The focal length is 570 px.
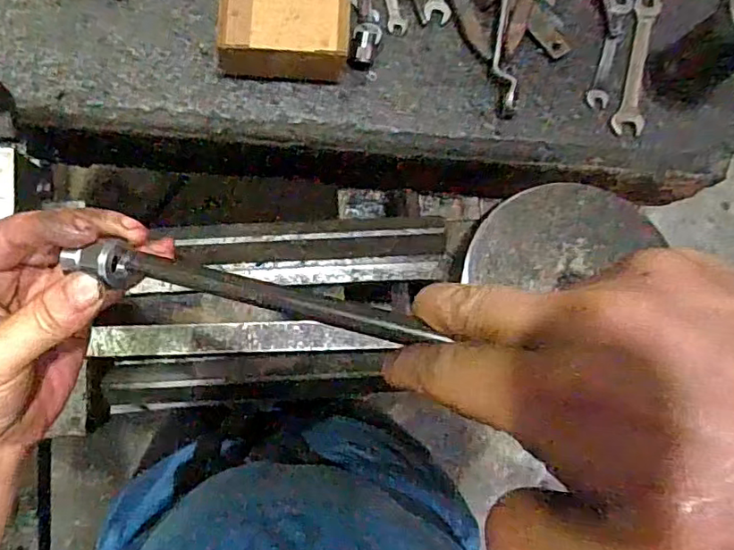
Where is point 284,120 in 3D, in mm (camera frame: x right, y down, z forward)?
(-80, -146, 528)

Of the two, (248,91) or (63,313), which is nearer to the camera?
(63,313)

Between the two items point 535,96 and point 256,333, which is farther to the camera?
point 535,96

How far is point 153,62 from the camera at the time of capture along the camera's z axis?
0.508 m

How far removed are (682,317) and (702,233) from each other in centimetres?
157.1

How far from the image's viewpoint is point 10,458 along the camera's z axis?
24.3 cm

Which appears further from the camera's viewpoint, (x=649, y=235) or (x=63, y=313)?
(x=649, y=235)

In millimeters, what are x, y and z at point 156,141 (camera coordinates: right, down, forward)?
(-197, -125, 505)

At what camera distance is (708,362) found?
12.6cm

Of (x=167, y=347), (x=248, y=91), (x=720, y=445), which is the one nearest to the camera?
(x=720, y=445)

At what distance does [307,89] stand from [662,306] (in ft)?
1.482

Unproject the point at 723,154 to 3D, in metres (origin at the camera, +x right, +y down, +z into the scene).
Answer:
(0.327, -0.116, 0.605)

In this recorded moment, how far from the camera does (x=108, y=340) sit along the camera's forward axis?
17.01 inches

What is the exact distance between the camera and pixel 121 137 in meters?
0.495

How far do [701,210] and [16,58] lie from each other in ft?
4.948

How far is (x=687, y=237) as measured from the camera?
1.534m

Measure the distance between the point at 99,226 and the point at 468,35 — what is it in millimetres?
450

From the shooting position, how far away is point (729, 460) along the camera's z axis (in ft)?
0.397

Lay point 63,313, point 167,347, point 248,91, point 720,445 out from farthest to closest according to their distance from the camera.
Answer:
1. point 248,91
2. point 167,347
3. point 63,313
4. point 720,445

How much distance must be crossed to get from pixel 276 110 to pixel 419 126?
0.443ft

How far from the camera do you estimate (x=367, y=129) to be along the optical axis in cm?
54.1

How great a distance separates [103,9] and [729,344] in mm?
565

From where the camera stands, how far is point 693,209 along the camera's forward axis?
1521 mm
